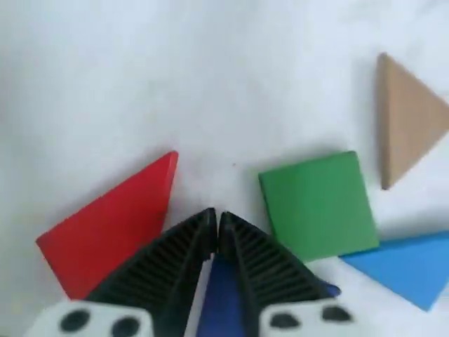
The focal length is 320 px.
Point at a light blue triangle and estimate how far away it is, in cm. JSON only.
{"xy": [410, 266], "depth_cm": 12.9}
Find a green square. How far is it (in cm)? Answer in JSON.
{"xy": [317, 203], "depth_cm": 12.8}
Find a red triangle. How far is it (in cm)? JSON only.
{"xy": [83, 248], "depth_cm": 14.0}
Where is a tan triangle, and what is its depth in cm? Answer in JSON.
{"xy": [414, 114], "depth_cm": 12.7}
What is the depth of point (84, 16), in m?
0.137
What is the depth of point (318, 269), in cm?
13.7
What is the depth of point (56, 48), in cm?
13.8
